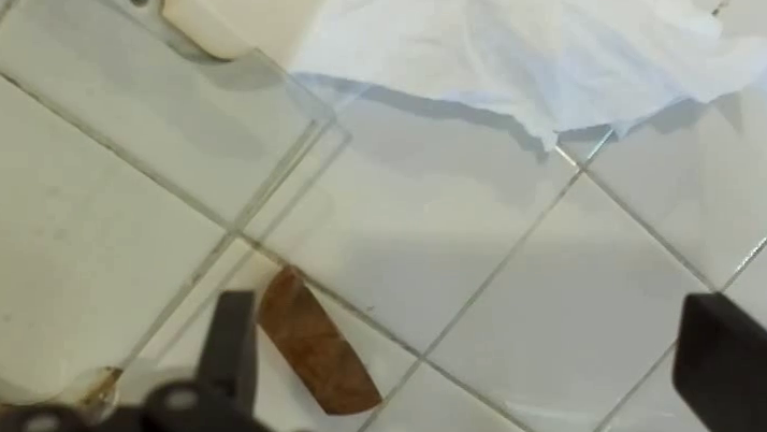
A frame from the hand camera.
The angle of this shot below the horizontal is 63°.
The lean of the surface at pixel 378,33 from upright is 52°.
